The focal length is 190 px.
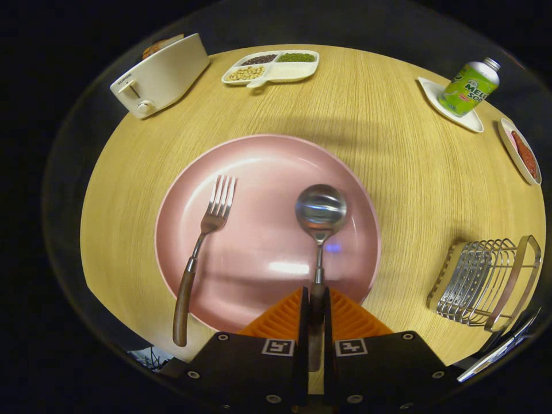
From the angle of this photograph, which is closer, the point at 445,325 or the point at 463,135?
the point at 445,325

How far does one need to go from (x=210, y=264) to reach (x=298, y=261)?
0.088 metres

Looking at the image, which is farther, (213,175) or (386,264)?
(213,175)

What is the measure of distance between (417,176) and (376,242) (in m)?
0.114

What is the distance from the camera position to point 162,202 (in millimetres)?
168

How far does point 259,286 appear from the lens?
161 millimetres

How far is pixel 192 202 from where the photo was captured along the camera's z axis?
19.0cm

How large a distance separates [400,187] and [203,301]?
0.816 feet

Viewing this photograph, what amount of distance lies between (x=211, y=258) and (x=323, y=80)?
1.080 feet

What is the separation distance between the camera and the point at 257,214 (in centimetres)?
18.0

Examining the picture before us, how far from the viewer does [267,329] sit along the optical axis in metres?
0.082

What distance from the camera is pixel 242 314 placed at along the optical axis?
154 mm

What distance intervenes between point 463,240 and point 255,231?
0.783ft

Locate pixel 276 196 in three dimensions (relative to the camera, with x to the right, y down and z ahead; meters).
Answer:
(0.000, -0.011, 0.181)

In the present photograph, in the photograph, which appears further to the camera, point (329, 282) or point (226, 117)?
point (226, 117)

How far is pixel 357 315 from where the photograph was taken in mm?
86

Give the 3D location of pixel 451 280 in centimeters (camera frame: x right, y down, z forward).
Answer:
(16.5, 8.3, 10.9)

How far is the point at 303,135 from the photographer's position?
203 millimetres

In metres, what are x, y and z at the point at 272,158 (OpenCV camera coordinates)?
(-0.005, -0.056, 0.187)

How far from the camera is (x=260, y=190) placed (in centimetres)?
18.5

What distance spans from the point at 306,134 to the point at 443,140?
199mm
